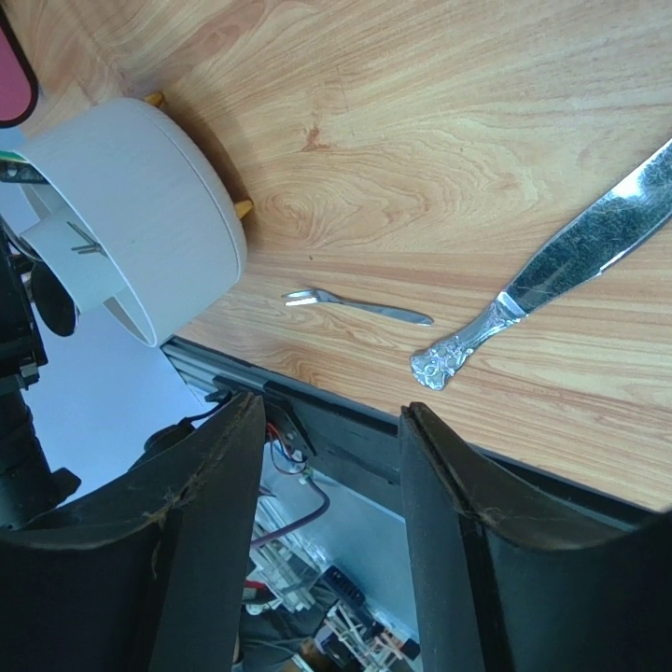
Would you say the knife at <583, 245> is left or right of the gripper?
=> Right, no doubt.
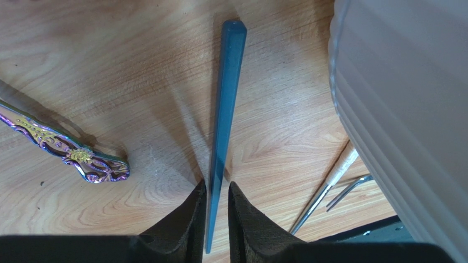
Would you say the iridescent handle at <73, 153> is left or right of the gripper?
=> Left, no doubt.
